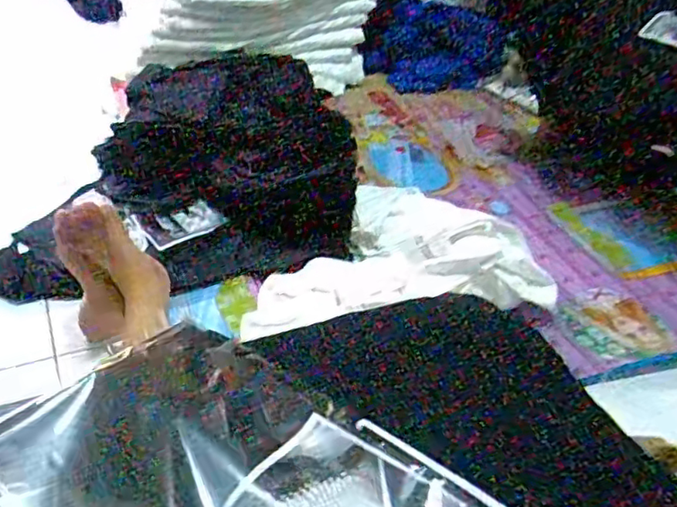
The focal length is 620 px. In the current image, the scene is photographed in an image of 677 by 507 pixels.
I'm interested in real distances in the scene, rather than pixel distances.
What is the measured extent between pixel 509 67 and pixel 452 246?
78.5 centimetres

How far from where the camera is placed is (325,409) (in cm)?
45.8

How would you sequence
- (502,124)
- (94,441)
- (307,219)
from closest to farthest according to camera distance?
(94,441) < (307,219) < (502,124)

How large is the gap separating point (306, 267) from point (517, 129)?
0.82 meters

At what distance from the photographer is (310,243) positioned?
1.13 meters

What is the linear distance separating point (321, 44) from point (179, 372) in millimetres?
1358

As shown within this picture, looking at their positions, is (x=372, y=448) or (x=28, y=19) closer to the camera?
(x=372, y=448)

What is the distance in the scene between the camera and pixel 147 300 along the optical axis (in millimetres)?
838

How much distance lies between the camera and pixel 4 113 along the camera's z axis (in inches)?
57.23

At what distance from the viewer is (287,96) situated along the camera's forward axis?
1257mm

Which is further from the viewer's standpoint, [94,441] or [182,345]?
[182,345]

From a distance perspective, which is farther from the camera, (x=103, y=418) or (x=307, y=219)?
(x=307, y=219)

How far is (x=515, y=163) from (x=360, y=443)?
1.09 metres

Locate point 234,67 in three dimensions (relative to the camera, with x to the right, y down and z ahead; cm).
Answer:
(-22.2, -39.5, 130.4)

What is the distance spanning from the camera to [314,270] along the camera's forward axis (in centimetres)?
99.2

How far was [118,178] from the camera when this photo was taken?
45.83 inches

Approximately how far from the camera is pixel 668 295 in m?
1.13

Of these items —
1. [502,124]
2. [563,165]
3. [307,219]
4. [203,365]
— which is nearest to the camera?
[203,365]

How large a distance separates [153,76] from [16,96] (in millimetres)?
491

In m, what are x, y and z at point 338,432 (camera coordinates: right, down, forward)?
(-0.001, 0.128, 0.441)

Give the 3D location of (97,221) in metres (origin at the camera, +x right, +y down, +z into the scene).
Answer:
(-0.318, -0.042, 0.793)

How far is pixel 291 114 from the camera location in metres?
1.23

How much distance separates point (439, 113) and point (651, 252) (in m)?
0.65
